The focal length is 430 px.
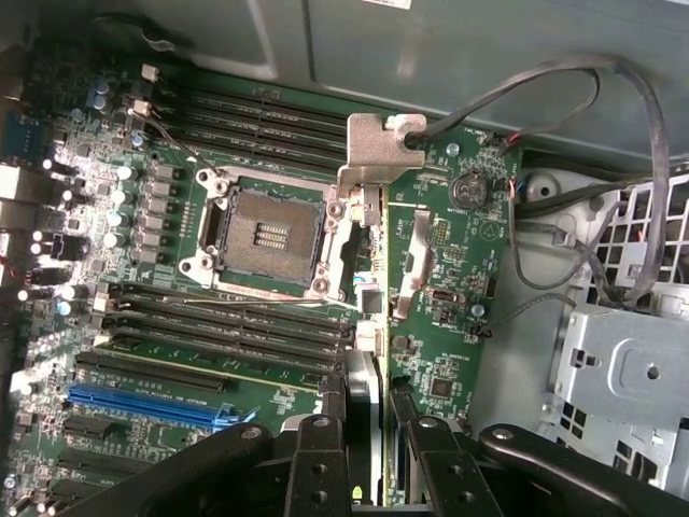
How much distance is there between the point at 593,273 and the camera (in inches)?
10.25

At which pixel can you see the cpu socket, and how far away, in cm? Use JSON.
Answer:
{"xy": [258, 232], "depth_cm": 25.7}

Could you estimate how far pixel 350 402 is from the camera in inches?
5.27

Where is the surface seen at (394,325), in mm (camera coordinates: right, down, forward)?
(32, 39, 264)

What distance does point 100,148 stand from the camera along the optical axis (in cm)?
25.6

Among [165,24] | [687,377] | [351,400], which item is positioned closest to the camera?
[351,400]

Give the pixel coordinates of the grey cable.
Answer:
[534, 74]

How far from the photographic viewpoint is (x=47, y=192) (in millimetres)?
253

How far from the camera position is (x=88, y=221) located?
0.257 meters

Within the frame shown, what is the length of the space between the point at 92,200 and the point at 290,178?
12.2 cm

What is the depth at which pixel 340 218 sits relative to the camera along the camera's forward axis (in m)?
0.254

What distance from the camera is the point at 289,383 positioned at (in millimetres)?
254

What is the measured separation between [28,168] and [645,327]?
339 millimetres

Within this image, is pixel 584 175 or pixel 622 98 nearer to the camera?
pixel 622 98

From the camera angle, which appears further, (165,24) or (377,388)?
(165,24)

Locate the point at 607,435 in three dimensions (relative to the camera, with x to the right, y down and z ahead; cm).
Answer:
(14.5, 9.5, 23.0)

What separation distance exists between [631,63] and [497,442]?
156 millimetres

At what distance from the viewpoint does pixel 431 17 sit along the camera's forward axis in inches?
6.39

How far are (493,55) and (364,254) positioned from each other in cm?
12.7
